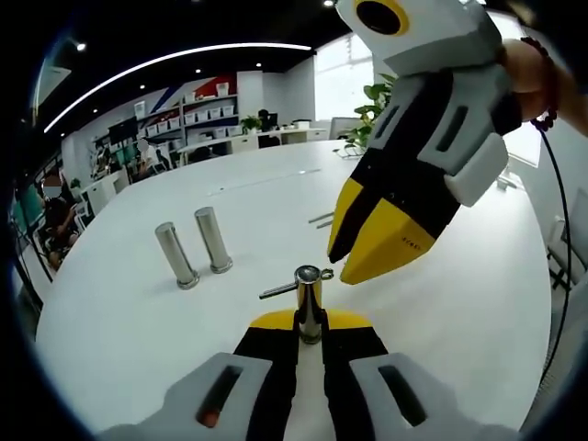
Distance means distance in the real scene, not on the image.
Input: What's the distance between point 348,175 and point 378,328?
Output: 15.2 inches
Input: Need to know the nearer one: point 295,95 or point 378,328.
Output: point 378,328
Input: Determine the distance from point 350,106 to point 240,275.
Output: 142.0 inches
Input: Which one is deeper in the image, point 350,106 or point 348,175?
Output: point 350,106
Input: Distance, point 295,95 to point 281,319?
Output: 214.2 inches
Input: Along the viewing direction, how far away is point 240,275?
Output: 7.0 inches
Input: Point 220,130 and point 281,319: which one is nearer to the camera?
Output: point 281,319
